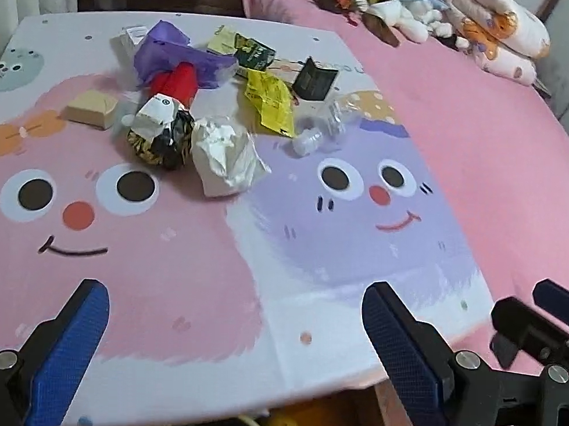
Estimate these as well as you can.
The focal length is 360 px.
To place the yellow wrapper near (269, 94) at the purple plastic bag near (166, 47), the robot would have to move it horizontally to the left in the image.
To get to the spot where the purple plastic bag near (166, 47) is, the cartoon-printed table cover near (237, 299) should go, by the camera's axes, 110 millimeters left, 350 millimeters up and 131 millimeters forward.
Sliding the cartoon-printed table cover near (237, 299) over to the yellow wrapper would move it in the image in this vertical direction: up.
